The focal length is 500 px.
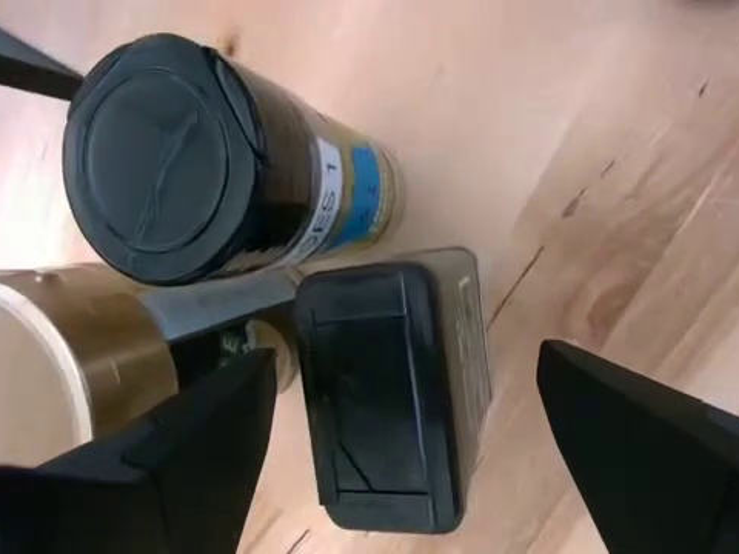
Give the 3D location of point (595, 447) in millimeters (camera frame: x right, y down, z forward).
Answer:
(39, 29, 85)

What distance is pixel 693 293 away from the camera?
6.15 inches

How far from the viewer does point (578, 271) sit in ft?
0.54

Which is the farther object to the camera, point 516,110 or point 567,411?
point 516,110

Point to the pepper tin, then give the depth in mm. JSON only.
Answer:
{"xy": [377, 391], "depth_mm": 103}

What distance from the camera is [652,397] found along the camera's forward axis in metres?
0.08

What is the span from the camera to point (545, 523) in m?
0.18

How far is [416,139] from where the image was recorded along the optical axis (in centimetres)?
17.7

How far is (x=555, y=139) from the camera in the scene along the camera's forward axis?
16.4 centimetres

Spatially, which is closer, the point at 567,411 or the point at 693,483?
the point at 693,483

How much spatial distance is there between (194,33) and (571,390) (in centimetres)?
19.2

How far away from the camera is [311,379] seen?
0.11m

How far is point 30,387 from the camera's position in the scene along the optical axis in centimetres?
9.3

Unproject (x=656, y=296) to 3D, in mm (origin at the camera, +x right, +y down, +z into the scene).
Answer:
(91, 6, 160)

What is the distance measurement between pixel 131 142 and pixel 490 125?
12.0 cm

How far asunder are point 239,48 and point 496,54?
0.10 m

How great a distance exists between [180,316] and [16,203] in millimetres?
177

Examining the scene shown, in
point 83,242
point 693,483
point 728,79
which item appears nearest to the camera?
point 693,483
